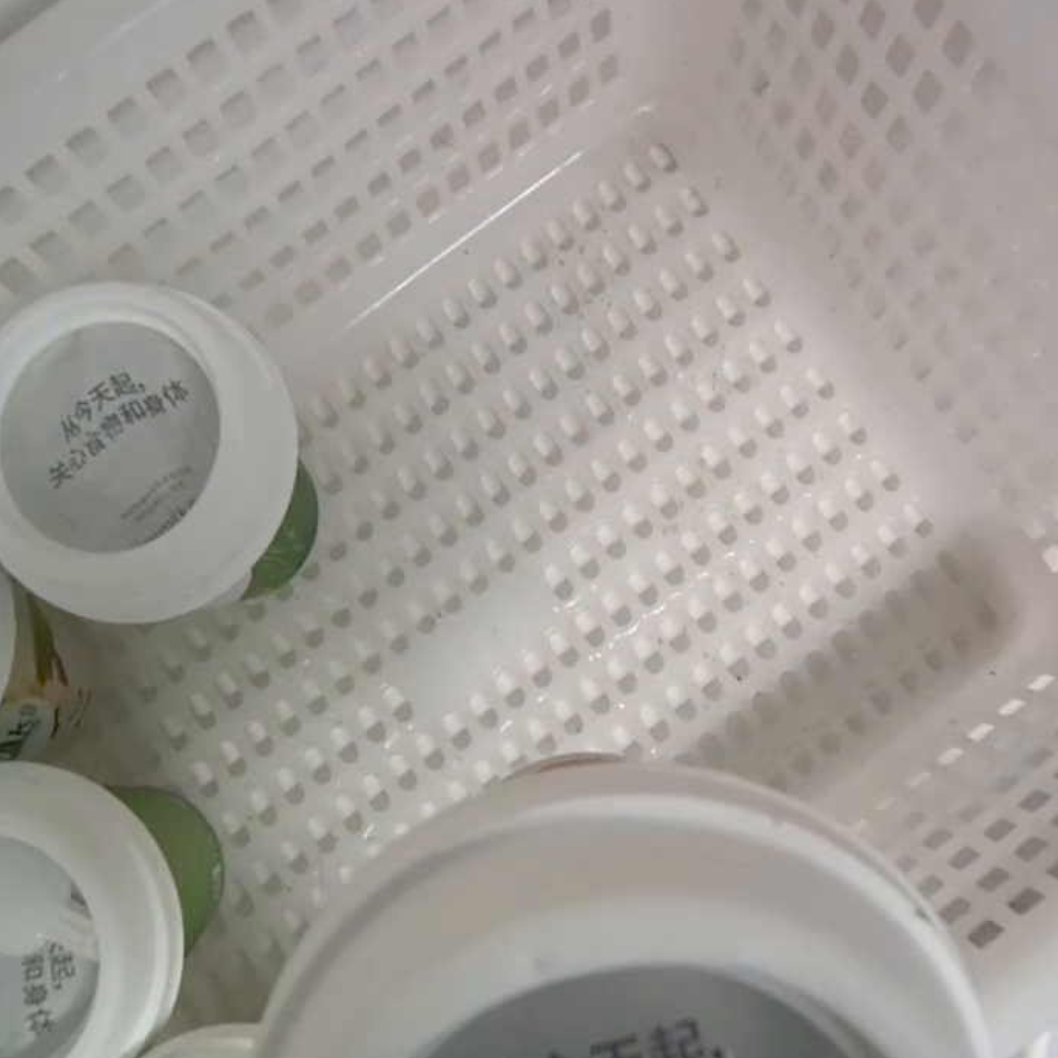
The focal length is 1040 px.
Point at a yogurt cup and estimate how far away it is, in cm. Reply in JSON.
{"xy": [139, 491], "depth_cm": 22.8}
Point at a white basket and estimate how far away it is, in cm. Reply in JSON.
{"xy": [849, 452], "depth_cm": 30.7}
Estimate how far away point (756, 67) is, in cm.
28.3
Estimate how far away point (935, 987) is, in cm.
8.6
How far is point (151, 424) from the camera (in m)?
0.231
